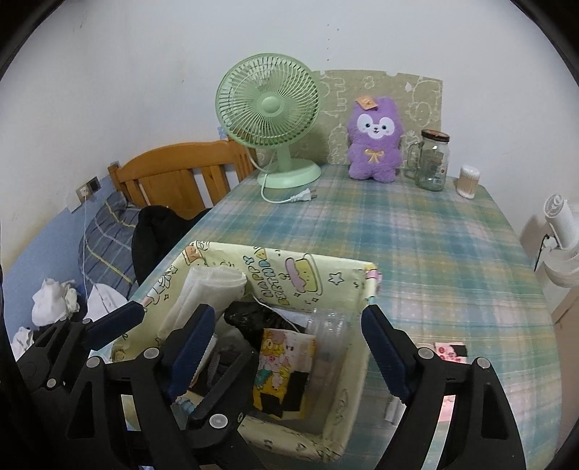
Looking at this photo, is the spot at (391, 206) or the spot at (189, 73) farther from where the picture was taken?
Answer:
The more distant is the spot at (189, 73).
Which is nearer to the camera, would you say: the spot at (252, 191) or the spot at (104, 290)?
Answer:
The spot at (252, 191), I think.
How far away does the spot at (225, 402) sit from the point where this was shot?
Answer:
Somewhere near 7.0 cm.
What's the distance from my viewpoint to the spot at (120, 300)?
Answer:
About 64.5 cm.
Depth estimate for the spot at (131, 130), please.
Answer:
I'd say 73.1 cm.
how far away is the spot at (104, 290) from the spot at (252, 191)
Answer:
About 71.0 cm, straight-line.
